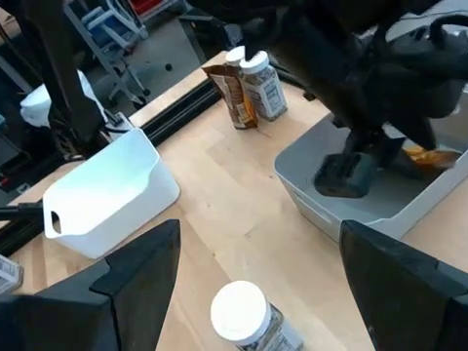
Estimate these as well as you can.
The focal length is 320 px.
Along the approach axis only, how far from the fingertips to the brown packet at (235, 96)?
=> 42.5 cm
